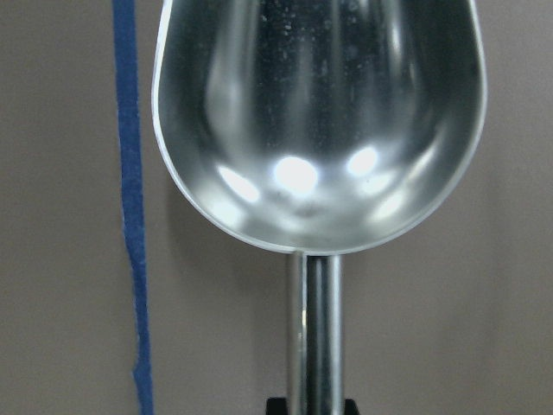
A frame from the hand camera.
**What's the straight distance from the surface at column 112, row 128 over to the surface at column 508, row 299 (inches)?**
~8.5 inches

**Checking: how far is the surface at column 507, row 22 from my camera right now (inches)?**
~7.5 inches

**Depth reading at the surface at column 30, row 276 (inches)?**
~7.3 inches

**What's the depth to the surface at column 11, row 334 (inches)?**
~7.4 inches

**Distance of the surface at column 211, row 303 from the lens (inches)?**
~7.7 inches

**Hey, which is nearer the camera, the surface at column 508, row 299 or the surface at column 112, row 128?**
the surface at column 112, row 128

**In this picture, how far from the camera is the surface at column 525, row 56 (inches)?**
~7.6 inches

